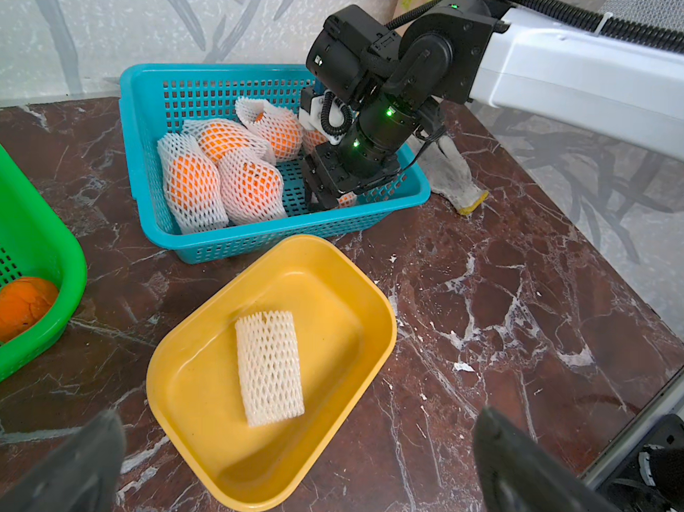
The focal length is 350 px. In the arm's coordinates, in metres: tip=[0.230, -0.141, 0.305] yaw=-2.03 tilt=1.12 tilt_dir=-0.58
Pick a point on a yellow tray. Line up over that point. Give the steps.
Yellow tray: pixel (307, 246)
Going straight down, the gripper lands at: (221, 484)
Offset right in the image ≈ 0.072 m
Offset up in the image ≈ 0.223 m
Image right, in the arm's axes = (cos(yaw), sin(yaw)) = (cos(-2.03), sin(-2.03)) = (-0.443, -0.896)
Image up, in the arm's axes = (-sin(yaw), cos(yaw)) = (0.896, -0.443)
Move = offset right × image right + offset up × image up = 0.072 × (-0.443, -0.896) + 0.223 × (0.896, -0.443) = (0.168, -0.163) m
Goal = tip + move = (0.230, -0.141) + (0.168, -0.163) = (0.398, -0.304) m
Distance to move = √(0.168² + (-0.163)²) = 0.234 m
Lined up before moving (within 0.02 m)? 0.234 ≥ 0.02, so no
